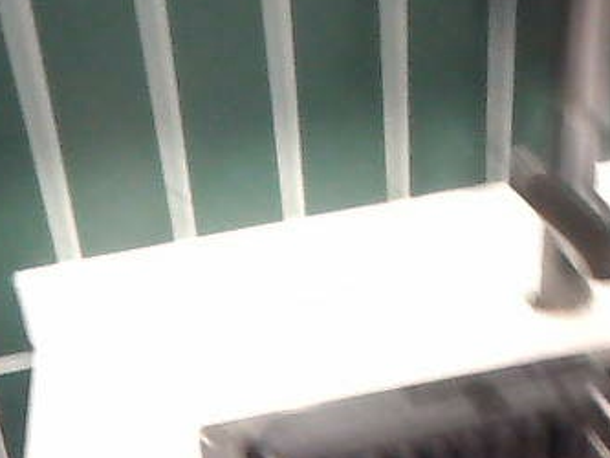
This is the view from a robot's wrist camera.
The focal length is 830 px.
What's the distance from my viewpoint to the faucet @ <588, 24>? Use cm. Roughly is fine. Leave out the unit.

48

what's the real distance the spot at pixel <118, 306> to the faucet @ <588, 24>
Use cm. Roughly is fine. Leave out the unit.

36

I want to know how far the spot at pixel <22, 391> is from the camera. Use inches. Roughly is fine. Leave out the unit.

23

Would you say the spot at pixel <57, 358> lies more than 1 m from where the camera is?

No

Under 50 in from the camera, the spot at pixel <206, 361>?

Yes

